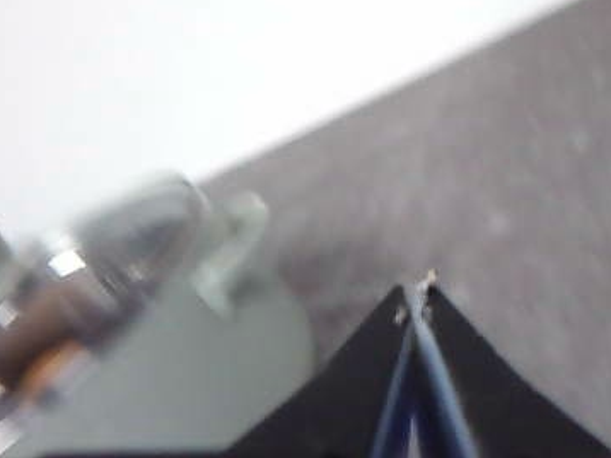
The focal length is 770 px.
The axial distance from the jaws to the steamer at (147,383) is 7.3 in.
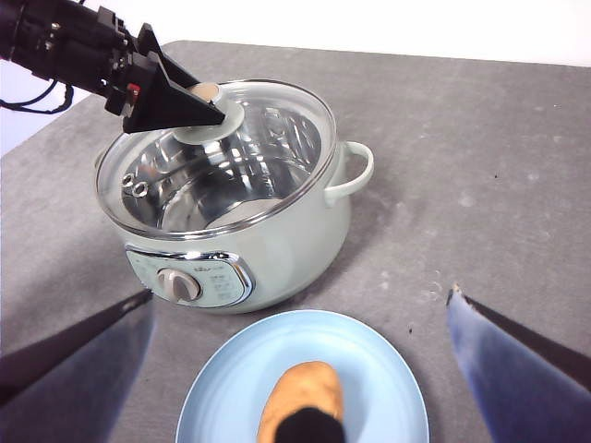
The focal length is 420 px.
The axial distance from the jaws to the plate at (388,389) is 6.4 in.
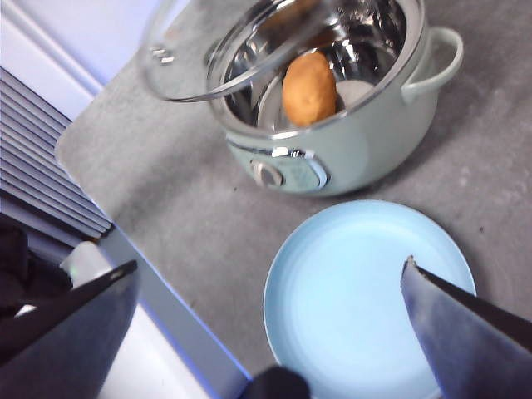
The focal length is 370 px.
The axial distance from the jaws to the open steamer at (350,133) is 9.0 in.
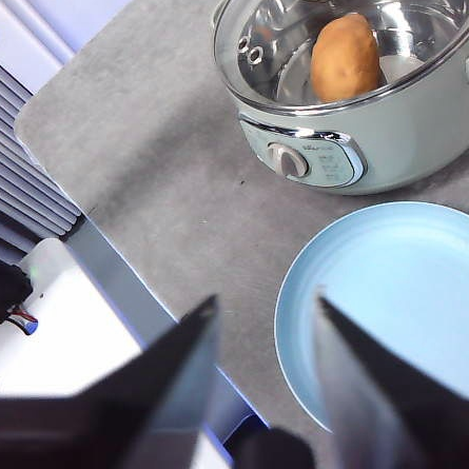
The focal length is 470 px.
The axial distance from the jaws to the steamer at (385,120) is 9.4 in.
